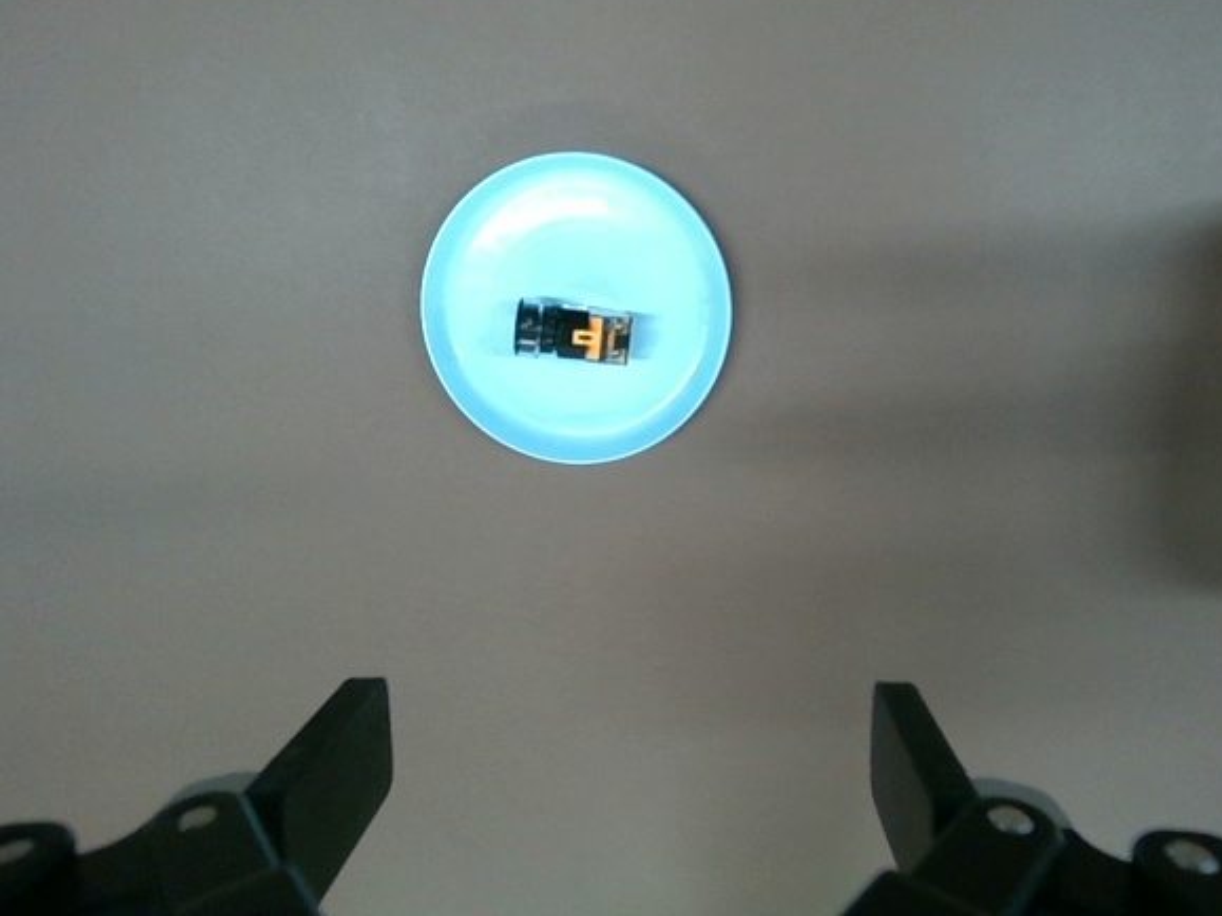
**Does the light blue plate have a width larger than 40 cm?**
no

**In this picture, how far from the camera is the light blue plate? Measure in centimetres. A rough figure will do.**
49

